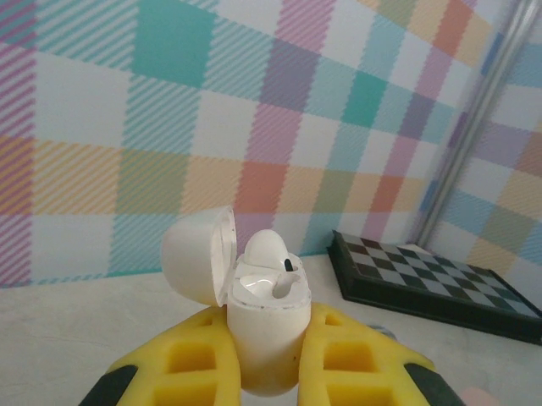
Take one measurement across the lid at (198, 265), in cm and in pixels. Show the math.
True size ≈ 2.1 cm
Opposite edges: (198, 211), (198, 301)
Size in the image = 301 - 211 = 90 px
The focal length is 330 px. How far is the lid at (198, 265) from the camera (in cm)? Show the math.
Depth = focal length · true size / size in the image = 330 · 2.1 / 90 = 7.7 cm
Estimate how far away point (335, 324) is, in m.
0.077
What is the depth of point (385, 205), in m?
0.769
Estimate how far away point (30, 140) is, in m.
0.345
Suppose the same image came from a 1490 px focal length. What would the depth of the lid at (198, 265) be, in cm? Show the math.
Depth = focal length · true size / size in the image = 1490 · 2.1 / 90 = 34.8 cm
